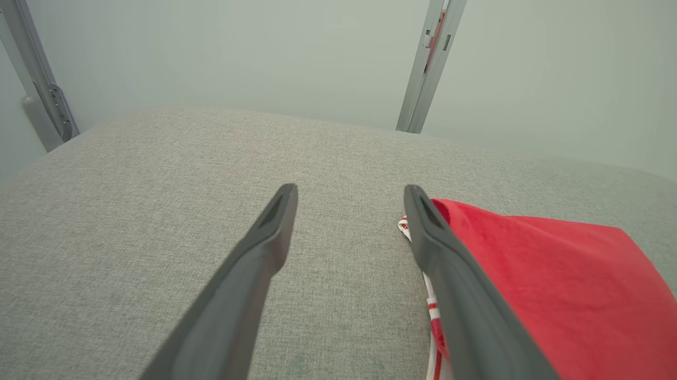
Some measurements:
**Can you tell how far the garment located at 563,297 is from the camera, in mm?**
184 millimetres

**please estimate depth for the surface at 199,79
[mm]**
697 millimetres

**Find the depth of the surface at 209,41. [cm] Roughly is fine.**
64 centimetres

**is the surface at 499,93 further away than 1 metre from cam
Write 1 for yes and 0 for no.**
0

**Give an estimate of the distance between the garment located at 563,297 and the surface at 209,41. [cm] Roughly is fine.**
79 centimetres

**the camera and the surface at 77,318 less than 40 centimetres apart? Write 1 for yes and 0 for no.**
1

